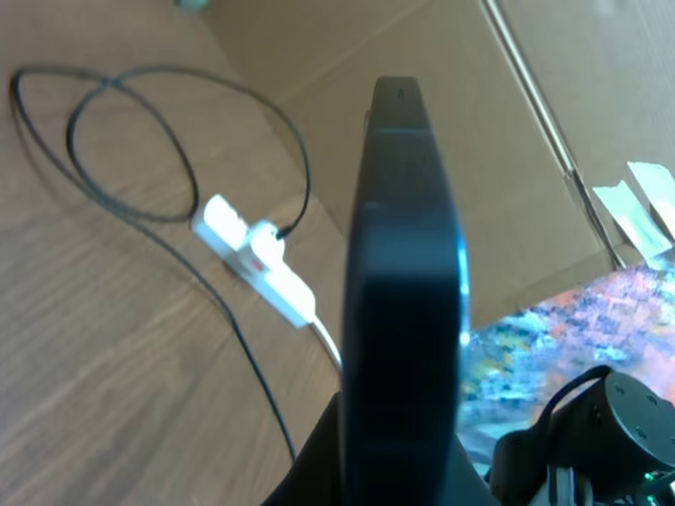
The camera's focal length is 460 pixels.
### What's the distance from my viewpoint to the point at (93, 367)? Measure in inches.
The camera is 14 inches from the point at (93, 367).

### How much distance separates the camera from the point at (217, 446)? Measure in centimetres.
Looks like 43 centimetres.

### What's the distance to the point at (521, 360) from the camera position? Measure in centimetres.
It's 96 centimetres away.

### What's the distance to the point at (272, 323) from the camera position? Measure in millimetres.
Its depth is about 588 millimetres.

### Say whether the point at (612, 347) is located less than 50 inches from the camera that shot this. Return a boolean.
true

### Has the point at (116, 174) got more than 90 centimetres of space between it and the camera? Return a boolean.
false

